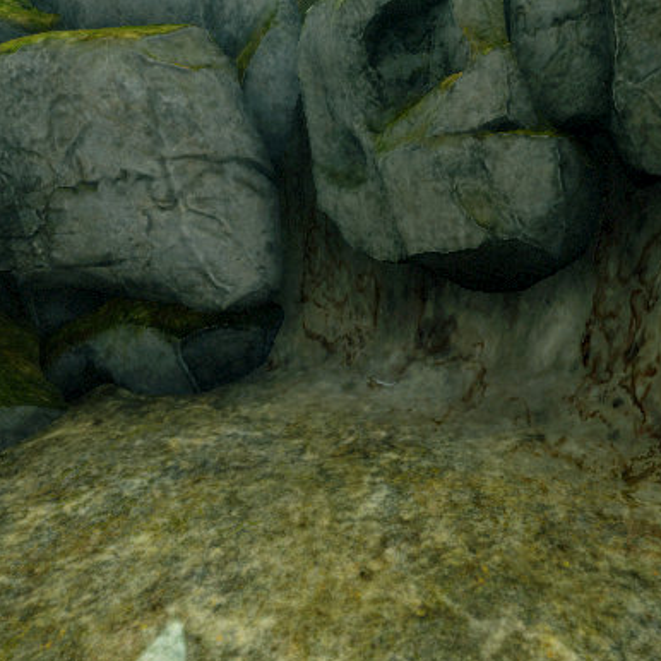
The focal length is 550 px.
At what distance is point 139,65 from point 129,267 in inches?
129

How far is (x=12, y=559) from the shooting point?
6524 millimetres

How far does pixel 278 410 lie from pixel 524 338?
414cm

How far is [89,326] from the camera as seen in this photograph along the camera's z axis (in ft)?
35.4

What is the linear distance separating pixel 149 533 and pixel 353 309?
17.7ft

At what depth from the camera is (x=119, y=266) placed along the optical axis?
10.1m

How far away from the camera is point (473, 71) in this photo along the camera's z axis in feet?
22.8

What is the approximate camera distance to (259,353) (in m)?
10.6

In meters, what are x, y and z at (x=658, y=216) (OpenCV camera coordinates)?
(4.40, -1.50, 7.13)

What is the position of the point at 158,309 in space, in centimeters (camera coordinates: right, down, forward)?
(-312, -35, 1034)

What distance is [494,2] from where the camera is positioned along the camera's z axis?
718 centimetres

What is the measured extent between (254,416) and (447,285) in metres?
3.97

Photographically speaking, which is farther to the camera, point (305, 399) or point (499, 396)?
point (305, 399)

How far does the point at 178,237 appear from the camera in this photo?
31.1ft

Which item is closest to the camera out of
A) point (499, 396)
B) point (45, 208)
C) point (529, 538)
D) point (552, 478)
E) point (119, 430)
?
point (529, 538)

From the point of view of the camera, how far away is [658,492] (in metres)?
5.96

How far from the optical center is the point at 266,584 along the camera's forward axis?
5577mm

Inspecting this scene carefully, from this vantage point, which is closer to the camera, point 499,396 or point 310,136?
point 499,396

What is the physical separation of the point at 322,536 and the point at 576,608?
2709 millimetres

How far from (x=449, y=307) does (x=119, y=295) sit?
20.3 feet

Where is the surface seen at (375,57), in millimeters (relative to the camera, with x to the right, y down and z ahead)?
(678, -3867, 7992)

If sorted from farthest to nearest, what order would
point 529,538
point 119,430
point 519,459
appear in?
point 119,430
point 519,459
point 529,538

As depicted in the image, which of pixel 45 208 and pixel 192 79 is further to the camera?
pixel 45 208
